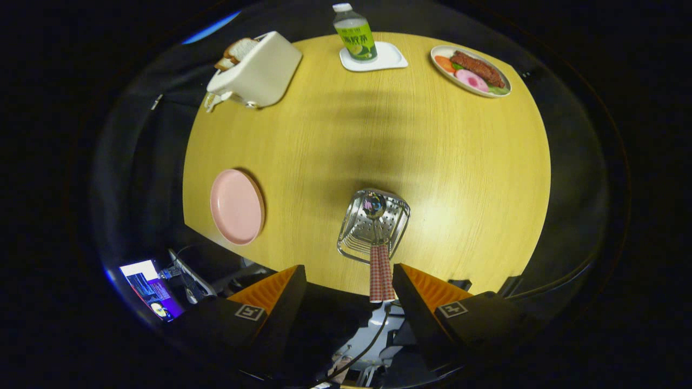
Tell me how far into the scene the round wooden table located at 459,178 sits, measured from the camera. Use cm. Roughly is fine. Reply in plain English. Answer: That's 26 cm.
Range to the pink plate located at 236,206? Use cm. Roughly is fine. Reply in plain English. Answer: Depth: 39 cm.
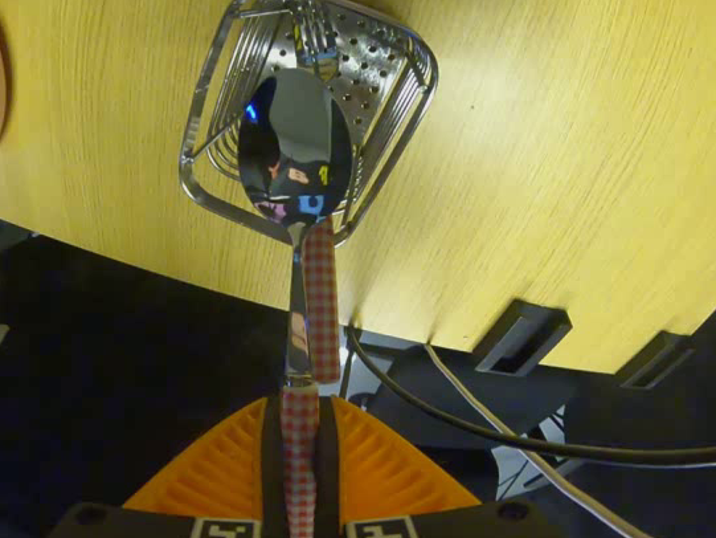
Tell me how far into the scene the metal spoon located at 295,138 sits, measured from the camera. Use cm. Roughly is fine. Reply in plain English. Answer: That's 13 cm.
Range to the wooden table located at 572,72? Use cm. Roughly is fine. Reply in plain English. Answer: Depth: 19 cm.
